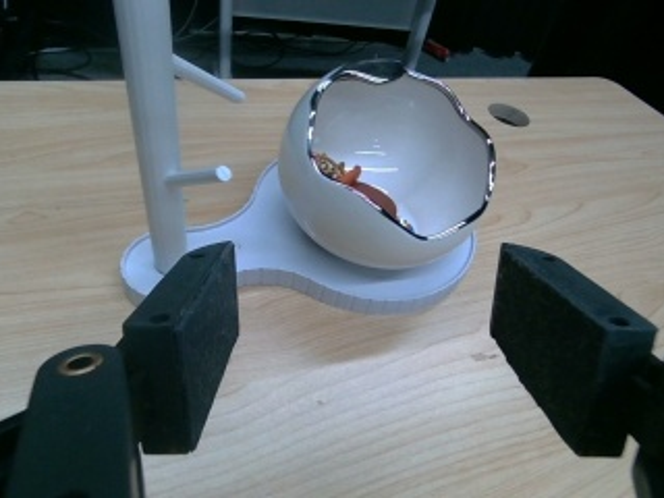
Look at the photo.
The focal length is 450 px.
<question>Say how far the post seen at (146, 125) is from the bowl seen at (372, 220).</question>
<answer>approximately 0.117 metres</answer>
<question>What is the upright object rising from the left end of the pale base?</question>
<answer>It is a white post with short pegs projecting from it.</answer>
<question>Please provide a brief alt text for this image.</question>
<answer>A white bowl with a wavy metallic rim sits tilted on a pale stand in front of a robotic gripper.</answer>
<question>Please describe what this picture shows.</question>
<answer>The picture shows a tilted white bowl with a wavy, shiny rim resting on a pale stand with an upright post and pegs, on a light wooden table between two dark gripper jaws.</answer>
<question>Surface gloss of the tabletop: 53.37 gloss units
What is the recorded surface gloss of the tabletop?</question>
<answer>The recorded surface gloss of the tabletop is 53.37 gloss units.</answer>
